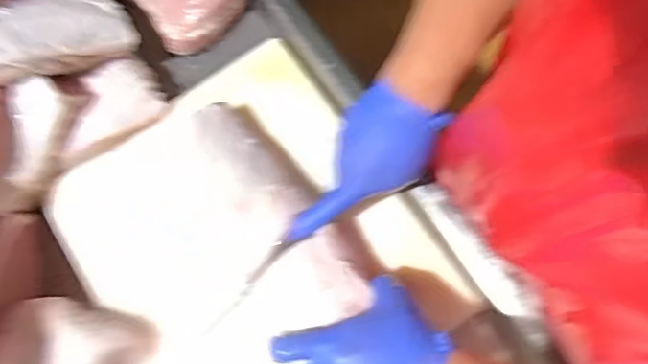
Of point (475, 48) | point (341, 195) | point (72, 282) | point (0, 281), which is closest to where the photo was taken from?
point (475, 48)

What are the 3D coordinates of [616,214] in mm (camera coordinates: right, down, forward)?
(134, 15, 257)

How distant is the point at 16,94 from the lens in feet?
1.934

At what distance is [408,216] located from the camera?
1.904ft

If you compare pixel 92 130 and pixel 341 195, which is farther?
pixel 92 130

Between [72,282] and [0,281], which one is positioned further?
[72,282]

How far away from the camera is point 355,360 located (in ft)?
1.524

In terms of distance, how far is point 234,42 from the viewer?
2.252 ft

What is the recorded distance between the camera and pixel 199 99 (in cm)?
64.6

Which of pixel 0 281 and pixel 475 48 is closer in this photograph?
pixel 475 48

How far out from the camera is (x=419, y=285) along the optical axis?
0.566 m

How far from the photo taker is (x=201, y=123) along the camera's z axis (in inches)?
22.64

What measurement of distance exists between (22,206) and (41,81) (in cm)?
13.1

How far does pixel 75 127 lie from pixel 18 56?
0.084m

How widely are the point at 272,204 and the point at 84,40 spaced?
258 mm

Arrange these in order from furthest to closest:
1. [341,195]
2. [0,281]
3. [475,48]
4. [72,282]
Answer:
1. [72,282]
2. [0,281]
3. [341,195]
4. [475,48]

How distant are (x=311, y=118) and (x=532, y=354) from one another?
32.6cm

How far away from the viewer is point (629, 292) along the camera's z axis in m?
0.270

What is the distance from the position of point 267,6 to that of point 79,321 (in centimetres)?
38.8

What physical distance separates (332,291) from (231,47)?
0.329m

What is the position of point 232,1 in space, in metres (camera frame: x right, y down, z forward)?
(-0.103, -0.208, 0.672)

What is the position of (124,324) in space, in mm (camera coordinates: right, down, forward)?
(-187, 134, 576)

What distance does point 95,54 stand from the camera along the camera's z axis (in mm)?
618
